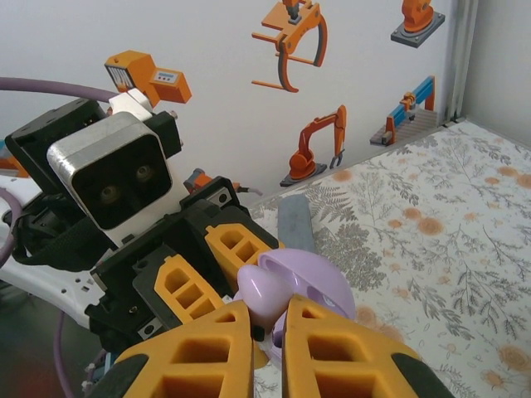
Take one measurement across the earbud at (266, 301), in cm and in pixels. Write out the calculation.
Actual span ~ 1.4 cm
Edges: (238, 288), (285, 311)
Span in pixels = sqrt((285 - 238)**2 + (311 - 288)**2) = 52 px
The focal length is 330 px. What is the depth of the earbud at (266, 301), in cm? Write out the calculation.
Depth = focal length * actual span / span in pixels = 330 * 1.4 / 52 = 8.9 cm
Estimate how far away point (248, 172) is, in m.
0.75
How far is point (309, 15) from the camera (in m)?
0.60
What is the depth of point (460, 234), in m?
0.53
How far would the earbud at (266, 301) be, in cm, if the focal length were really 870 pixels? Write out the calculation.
Depth = focal length * actual span / span in pixels = 870 * 1.4 / 52 = 23.4 cm
